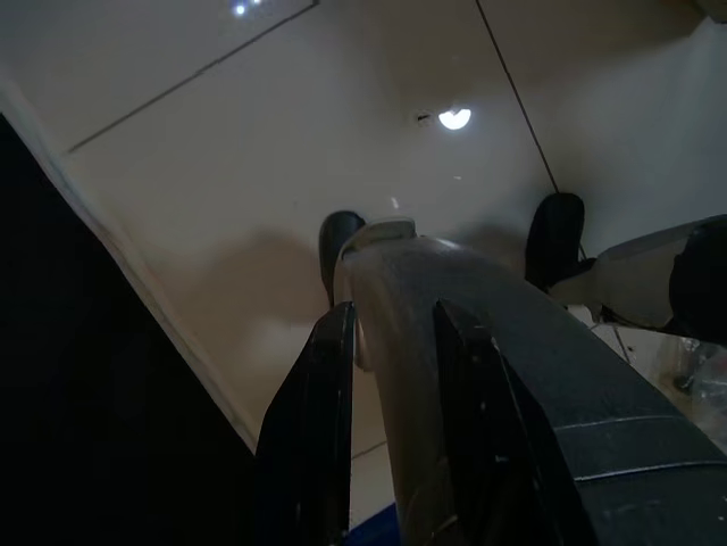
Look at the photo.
how far away is the spot at (409, 150) from the camera in this shot
[mm] Reply in plain English.
That's 605 millimeters.
depth from camera for the spot at (70, 226)
[mm] Reply in plain English.
586 millimeters or so.
What's the additional depth of the spot at (417, 191) compared with the spot at (301, 416)? [mm] Reply in plain English.
Around 543 millimeters, I think.
What's the depth to the spot at (329, 175)? [mm] Reply in plain English.
Around 602 millimeters.
